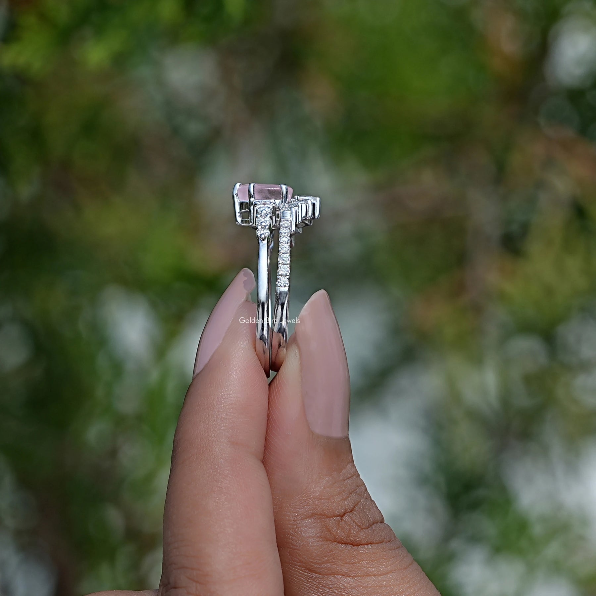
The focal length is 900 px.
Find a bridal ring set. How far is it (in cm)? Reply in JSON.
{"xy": [265, 222], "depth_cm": 11.3}
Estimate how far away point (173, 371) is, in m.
0.140
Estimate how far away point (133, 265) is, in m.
0.139
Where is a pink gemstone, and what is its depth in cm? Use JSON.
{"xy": [263, 192], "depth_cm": 11.5}
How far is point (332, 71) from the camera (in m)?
0.145
